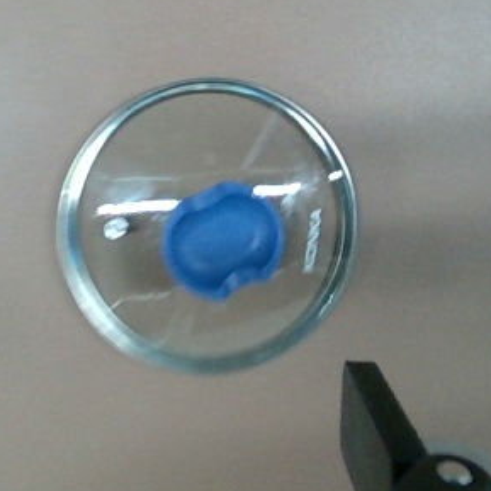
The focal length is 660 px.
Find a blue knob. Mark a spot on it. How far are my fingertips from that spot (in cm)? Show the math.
Where the fingertips would meet: pixel (149, 399), depth ~ 16.4 cm
Blue knob: pixel (225, 237), depth ~ 33.6 cm
Forward = object depth - fingertip depth = 33.6 - 16.4 = 17.2 cm
Right of the fingertips ~ 2.8 cm
Down from the fingertips ~ -1.8 cm
Straight-line distance = sqrt(forward**2 + right**2 + down**2) = sqrt(17.2**2 + 2.8**2 + (-1.8)**2) = 17.5 cm
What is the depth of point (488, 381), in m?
0.41
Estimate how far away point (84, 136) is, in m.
0.38
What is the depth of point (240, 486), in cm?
39.5
